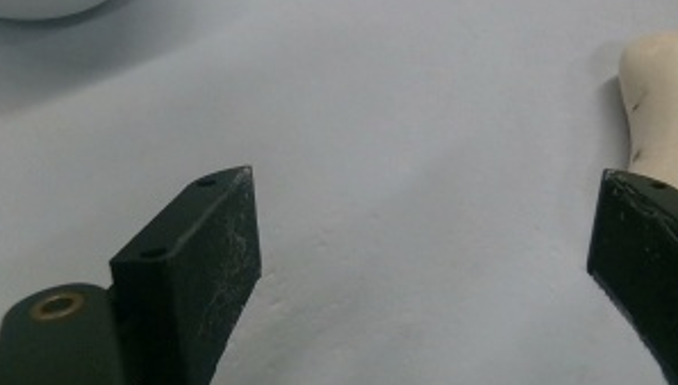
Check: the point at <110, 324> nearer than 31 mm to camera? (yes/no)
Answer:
no
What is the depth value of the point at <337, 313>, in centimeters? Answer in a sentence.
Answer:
The point at <337, 313> sits 14.6 cm from the camera.
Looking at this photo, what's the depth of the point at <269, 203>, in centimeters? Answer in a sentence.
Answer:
Seen from the camera, the point at <269, 203> lies at a depth of 16.1 cm.
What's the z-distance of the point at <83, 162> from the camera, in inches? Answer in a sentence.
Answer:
From the lens, the point at <83, 162> is about 6.4 in away.
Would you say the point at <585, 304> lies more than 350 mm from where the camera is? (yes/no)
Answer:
no
